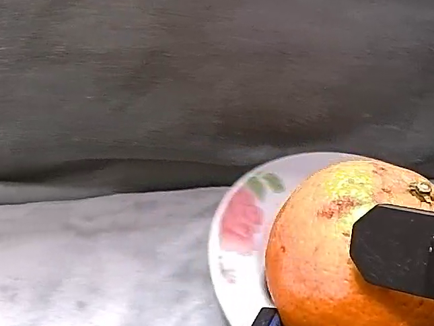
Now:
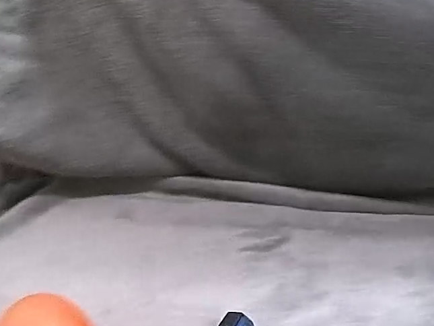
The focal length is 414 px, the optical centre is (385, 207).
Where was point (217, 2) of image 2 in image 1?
out of view
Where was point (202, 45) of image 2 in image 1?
out of view
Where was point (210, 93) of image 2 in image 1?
out of view
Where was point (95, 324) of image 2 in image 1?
out of view
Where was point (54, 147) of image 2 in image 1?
out of view
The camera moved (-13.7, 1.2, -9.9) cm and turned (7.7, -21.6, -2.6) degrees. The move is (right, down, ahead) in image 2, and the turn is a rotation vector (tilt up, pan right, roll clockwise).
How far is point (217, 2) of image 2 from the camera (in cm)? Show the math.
Match in image 1: out of view, so can't triangulate
Estimated depth ≈ 22.0 cm
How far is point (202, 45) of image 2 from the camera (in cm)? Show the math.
Match in image 1: out of view, so can't triangulate
Estimated depth ≈ 23.4 cm
